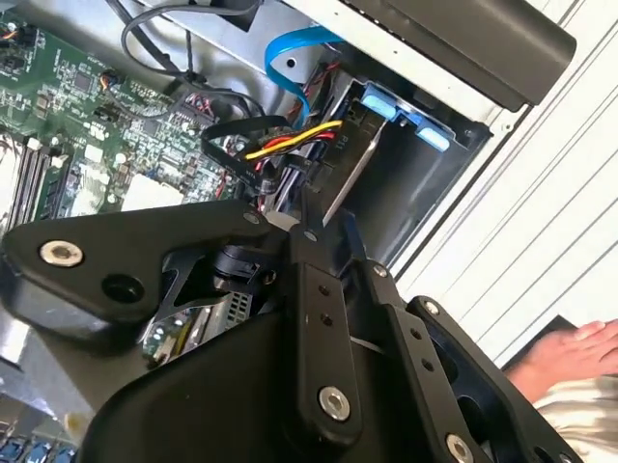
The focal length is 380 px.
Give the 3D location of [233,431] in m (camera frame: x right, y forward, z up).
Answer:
(-0.012, 0.060, -0.032)

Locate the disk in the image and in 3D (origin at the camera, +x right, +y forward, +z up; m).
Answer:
(360, 167), at (0.027, 0.200, 0.033)

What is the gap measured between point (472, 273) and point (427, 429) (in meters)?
0.381

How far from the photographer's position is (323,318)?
0.271 feet

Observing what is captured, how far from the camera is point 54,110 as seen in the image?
30.8 centimetres

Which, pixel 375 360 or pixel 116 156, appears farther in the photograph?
pixel 116 156

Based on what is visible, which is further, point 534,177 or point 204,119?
point 534,177

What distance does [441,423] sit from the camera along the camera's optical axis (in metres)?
0.067

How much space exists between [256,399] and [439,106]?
162 millimetres

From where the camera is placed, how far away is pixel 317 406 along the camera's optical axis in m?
0.061

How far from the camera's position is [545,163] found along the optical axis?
1.171ft

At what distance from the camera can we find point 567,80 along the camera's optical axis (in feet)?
1.069

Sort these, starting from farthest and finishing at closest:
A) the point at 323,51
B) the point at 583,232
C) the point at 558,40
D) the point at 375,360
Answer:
1. the point at 583,232
2. the point at 323,51
3. the point at 558,40
4. the point at 375,360

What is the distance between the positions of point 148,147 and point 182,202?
0.055 metres

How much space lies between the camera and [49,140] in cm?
31.7

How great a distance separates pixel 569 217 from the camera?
382 millimetres

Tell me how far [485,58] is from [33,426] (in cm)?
43.3

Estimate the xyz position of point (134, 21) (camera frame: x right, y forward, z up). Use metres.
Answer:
(-0.096, 0.209, 0.116)
